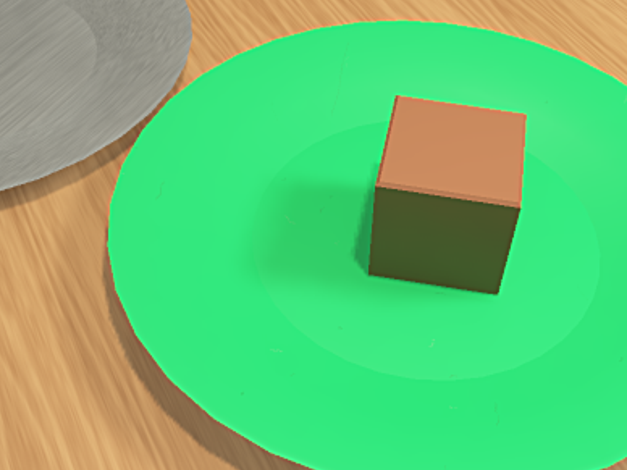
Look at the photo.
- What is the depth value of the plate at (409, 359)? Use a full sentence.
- The camera is separated from the plate at (409, 359) by 315mm.
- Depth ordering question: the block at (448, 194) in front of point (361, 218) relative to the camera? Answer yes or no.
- Yes.
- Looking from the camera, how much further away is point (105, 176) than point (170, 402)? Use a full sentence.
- Taking point (170, 402) as the reference, point (105, 176) is farther away by 78mm.
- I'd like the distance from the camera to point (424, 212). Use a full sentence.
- In this image, the depth of point (424, 212) is roughly 309mm.
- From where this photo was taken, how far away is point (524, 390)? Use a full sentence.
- Point (524, 390) has a depth from the camera of 302mm.
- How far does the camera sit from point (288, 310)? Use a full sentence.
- Point (288, 310) has a depth from the camera of 331mm.
